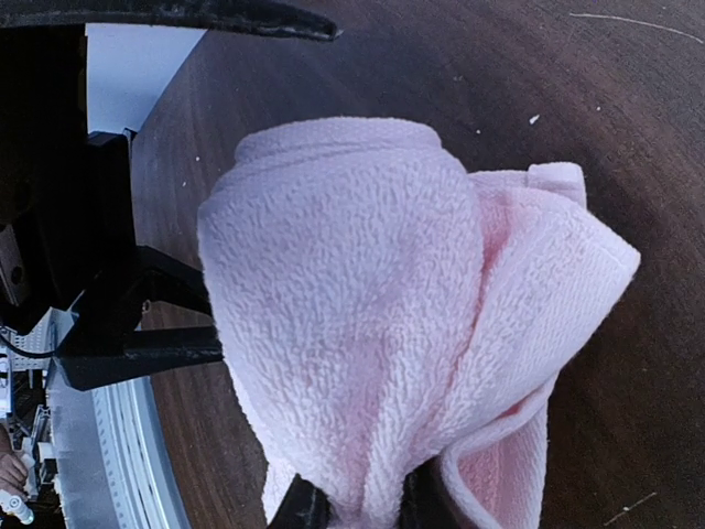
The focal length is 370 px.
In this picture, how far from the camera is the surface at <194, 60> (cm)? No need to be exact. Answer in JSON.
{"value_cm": 34}
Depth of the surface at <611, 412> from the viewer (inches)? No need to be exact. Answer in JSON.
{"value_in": 3}
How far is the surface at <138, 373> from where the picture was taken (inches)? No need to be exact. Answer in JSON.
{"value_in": 4}
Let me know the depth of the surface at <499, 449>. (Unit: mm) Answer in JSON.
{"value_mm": 81}
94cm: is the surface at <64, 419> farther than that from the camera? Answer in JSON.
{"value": false}
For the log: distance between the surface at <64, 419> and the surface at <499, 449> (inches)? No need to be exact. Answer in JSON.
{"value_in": 26}
